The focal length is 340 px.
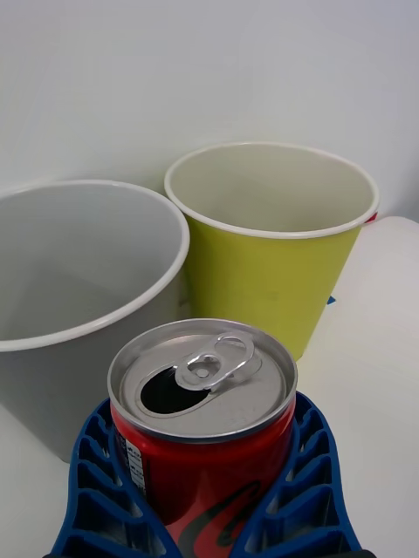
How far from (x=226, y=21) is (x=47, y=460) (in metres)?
0.483

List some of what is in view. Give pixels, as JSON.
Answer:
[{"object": "red can", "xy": [203, 419]}]

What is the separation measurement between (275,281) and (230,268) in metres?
0.042

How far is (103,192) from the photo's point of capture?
0.334 meters

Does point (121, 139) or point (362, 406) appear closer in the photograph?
point (121, 139)

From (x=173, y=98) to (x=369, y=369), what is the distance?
39.9 centimetres

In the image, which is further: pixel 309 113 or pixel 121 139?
pixel 309 113

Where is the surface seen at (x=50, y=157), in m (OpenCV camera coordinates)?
(-0.149, -0.116, 0.320)

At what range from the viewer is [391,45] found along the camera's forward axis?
0.461m

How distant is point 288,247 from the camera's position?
27.3 centimetres

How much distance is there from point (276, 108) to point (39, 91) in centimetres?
26.8

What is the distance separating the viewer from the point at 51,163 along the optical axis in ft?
1.062

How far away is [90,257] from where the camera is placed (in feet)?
1.233

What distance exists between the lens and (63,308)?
15.39 inches

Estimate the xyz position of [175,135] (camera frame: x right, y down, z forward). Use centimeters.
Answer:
(-3.6, -15.9, 37.3)

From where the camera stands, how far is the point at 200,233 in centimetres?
29.6

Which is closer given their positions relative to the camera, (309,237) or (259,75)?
(309,237)

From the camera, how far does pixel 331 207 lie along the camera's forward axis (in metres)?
0.391
